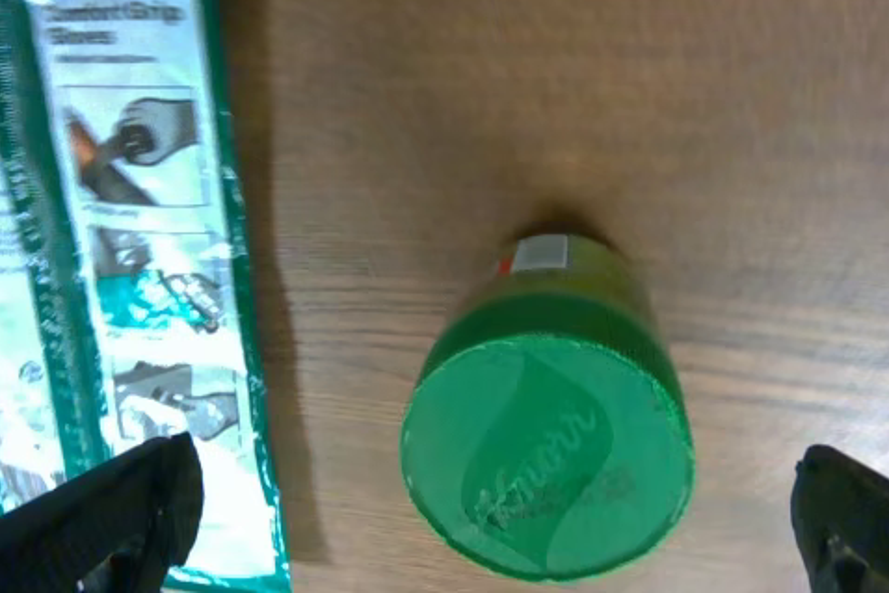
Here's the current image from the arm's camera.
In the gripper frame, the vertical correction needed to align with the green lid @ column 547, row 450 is 2.2 cm down.
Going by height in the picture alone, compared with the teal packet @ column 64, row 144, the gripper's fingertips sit lower.
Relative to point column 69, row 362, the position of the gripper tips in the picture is lower.
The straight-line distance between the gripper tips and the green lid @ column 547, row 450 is 4.0 cm.
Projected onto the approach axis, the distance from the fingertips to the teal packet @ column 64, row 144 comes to 13.0 cm.
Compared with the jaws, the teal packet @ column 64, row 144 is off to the left.
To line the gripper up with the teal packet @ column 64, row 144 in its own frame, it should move 14.4 cm left and 2.1 cm up.
